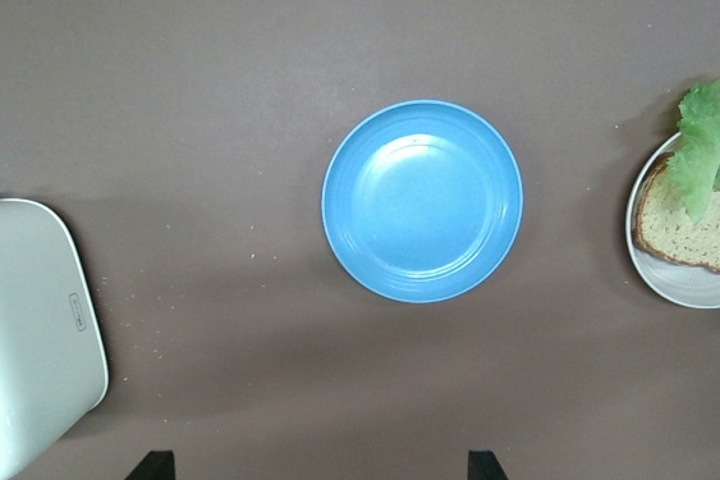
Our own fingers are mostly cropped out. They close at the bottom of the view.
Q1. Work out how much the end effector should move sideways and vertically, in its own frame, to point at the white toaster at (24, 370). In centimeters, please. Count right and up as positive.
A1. [-25, -4]

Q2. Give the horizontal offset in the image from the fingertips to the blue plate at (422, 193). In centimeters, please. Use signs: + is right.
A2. +8

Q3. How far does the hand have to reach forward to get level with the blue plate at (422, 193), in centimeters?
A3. 35

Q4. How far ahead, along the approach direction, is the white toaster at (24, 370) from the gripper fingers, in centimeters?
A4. 23

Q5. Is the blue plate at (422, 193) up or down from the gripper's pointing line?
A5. up

